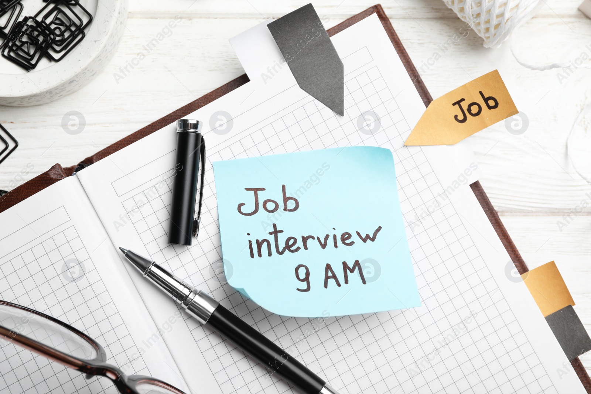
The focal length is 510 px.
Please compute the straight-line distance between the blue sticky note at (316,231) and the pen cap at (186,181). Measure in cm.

About 5.7 centimetres apart.

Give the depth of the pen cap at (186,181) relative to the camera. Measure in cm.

I'd say 20.7 centimetres.

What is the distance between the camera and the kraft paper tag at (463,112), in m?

0.219 metres or so.

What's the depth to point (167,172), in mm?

Looks like 213 millimetres.

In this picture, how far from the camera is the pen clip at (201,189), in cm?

Close to 21.2 centimetres.

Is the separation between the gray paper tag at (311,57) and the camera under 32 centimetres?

yes

